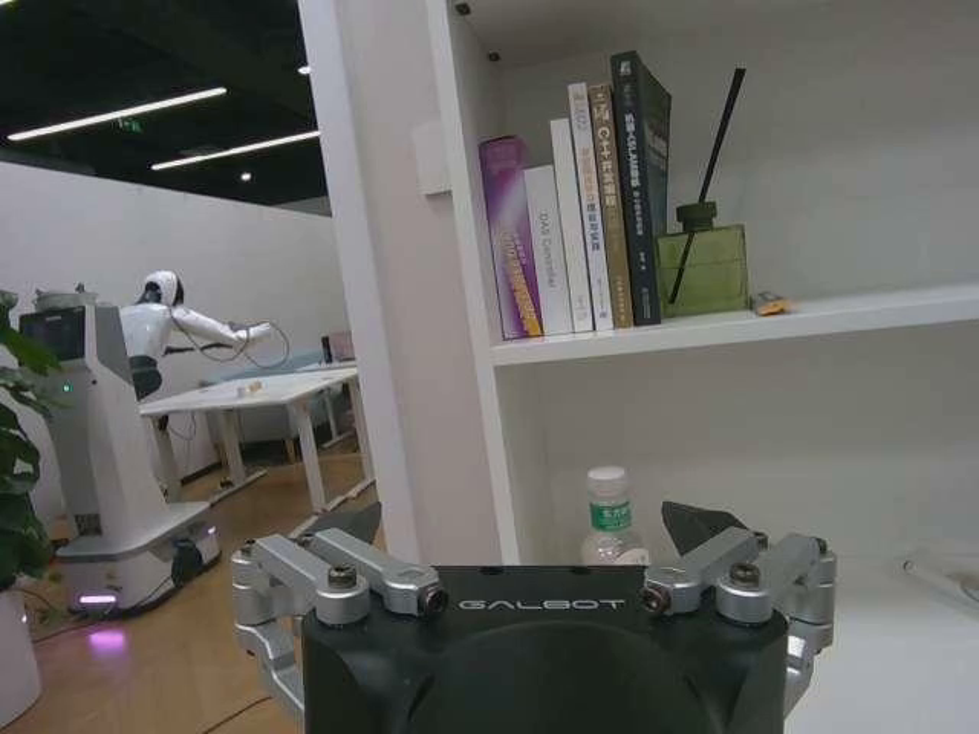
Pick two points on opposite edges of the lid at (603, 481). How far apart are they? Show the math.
Real size ≈ 4.0 cm
Edges: (588, 481), (627, 481)
Size in pixels = 627 − 588 = 39 px
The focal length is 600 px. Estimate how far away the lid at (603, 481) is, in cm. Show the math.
Depth = focal length × real size ÷ size in pixels = 600 × 4.0 ÷ 39 = 61.5 cm
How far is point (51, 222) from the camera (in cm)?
360.6
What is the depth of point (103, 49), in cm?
541.2
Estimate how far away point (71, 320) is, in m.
2.37
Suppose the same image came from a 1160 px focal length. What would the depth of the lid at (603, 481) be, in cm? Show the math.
Depth = focal length × real size ÷ size in pixels = 1160 × 4.0 ÷ 39 = 119.0 cm
